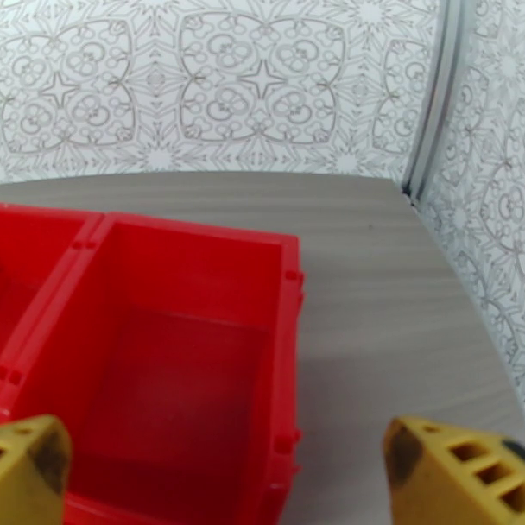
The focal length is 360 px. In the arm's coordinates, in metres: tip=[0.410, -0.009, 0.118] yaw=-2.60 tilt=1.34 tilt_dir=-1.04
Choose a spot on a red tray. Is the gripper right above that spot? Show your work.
Red tray: at (146, 331)
Where the gripper would land: (234, 507)
Gap right in the image ~ -0.059 m
Gap up in the image ~ 0.119 m
Image right, in the arm's axes = (cos(yaw), sin(yaw)) = (cos(-2.60), sin(-2.60)) = (-0.857, -0.516)
Image up, in the arm's axes = (-sin(yaw), cos(yaw)) = (0.516, -0.857)
Move = gap right * image right + gap up * image up = -0.059 * (-0.857, -0.516) + 0.119 * (0.516, -0.857) = (0.112, -0.072) m
New position = tip + move = (0.410, -0.009) + (0.112, -0.072) = (0.522, -0.081) m
Length of the move = sqrt(0.112**2 + (-0.072)**2) = 0.133 m
Lined up (within 0.02 m)? 0.133 >= 0.02, so no
